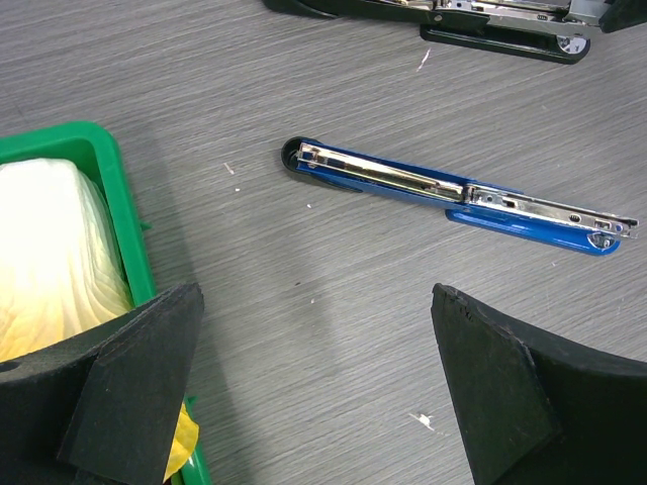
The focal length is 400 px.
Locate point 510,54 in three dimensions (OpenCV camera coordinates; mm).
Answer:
(162, -166, 342)

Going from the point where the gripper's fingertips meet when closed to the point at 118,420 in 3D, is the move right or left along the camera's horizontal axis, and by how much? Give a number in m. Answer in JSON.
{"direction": "left", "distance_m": 0.043}

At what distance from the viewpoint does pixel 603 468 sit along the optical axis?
0.065 metres

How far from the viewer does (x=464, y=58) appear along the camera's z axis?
0.337 metres

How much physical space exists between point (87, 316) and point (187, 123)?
6.33 inches

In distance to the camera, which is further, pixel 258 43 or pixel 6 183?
pixel 258 43

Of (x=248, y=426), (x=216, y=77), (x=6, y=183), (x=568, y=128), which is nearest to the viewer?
(x=6, y=183)

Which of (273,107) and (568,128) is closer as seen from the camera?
(273,107)

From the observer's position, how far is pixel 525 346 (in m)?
0.085

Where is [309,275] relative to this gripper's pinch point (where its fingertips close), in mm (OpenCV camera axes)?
(-8, 5, 152)

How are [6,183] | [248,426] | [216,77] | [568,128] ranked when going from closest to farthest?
[6,183] < [248,426] < [216,77] < [568,128]

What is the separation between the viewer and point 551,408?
0.242 feet

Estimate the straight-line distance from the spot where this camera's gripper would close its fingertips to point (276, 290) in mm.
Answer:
152

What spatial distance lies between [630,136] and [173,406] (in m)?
0.421

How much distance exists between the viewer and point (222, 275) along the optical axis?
0.293 metres

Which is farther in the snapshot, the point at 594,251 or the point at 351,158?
the point at 594,251

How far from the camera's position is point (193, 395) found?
0.282 m

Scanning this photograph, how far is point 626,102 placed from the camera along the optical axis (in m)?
0.354

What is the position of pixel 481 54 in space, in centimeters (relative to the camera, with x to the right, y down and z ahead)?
(13.6, -16.5, 34.0)

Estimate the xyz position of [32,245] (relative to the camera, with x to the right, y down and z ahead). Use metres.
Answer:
(-0.156, 0.000, 0.210)

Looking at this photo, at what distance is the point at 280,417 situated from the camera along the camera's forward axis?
0.288 m

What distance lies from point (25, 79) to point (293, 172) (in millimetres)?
207

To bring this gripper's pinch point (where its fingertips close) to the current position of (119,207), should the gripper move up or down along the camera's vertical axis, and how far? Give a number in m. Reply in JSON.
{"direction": "up", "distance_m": 0.040}

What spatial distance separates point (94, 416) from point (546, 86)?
0.399m

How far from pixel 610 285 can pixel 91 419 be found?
1.267 feet

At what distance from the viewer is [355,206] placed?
31.2 cm

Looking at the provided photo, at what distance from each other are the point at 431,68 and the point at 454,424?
28.9 cm
